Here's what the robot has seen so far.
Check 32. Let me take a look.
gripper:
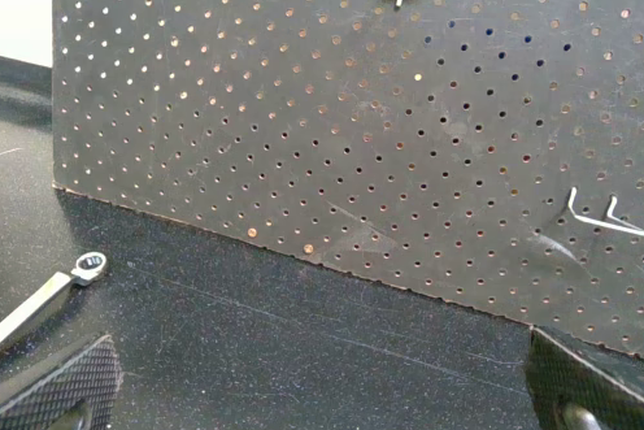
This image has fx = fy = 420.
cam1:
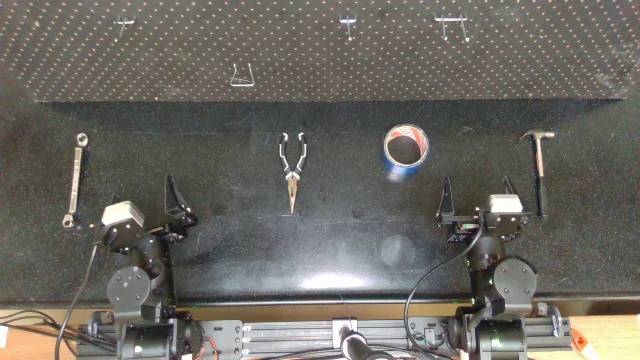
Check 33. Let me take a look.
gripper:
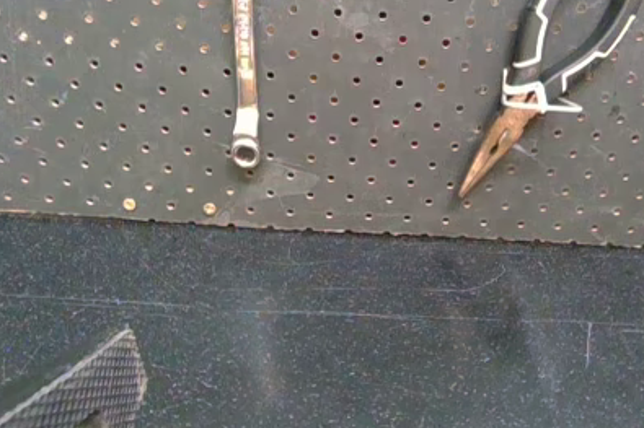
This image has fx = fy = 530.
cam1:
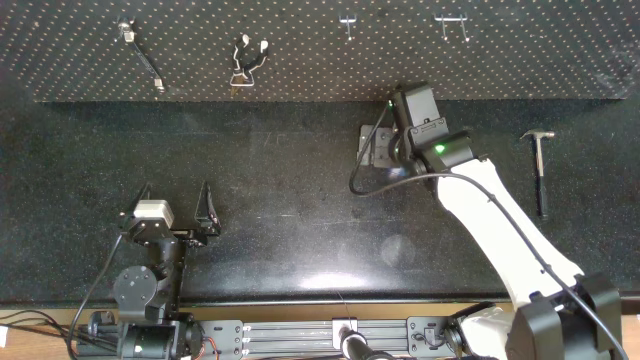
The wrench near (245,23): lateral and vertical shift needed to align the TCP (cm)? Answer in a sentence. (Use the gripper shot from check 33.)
Shift it 9.4 centimetres left and 1.1 centimetres up.
